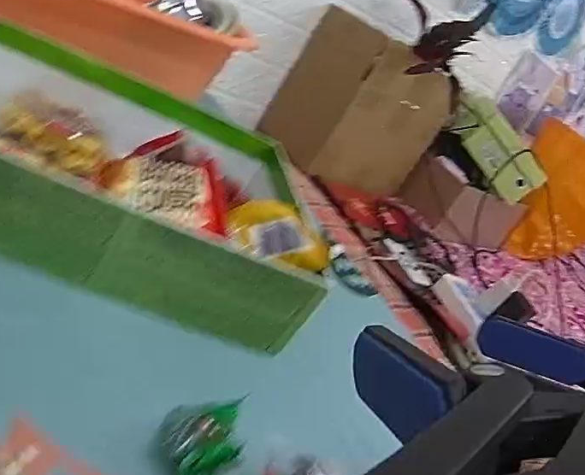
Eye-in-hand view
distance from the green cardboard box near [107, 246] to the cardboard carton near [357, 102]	25 inches
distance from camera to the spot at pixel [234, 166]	22 inches
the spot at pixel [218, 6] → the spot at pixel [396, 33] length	20 inches
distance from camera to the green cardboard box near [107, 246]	14 inches
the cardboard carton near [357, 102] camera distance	37 inches
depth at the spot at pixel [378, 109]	38 inches
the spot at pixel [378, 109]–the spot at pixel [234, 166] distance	18 inches
